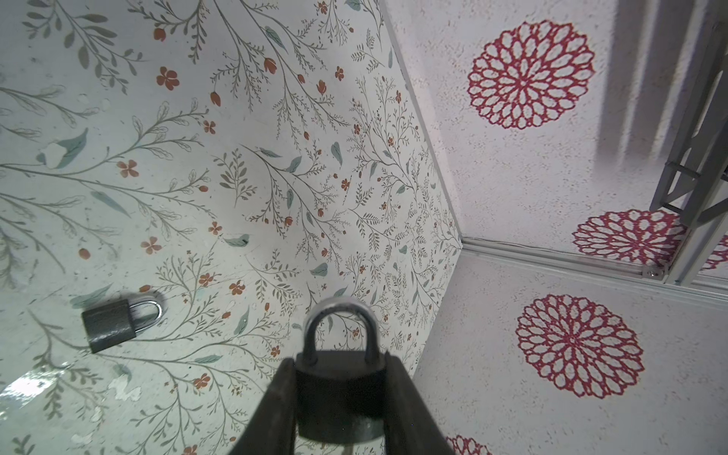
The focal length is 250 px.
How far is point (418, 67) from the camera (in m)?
0.488
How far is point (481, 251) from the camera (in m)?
0.773
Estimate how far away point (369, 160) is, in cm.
41.9
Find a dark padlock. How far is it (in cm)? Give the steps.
Pixel: (339, 378)
Edge pixels: (296, 371), (385, 369)
Size in the image = sqrt((385 - 296)**2 + (371 - 369)**2) = 89 px
True size ~ 2.9 cm
Depth = focal length * true size / size in the image = 250 * 2.9 / 89 = 8.1 cm
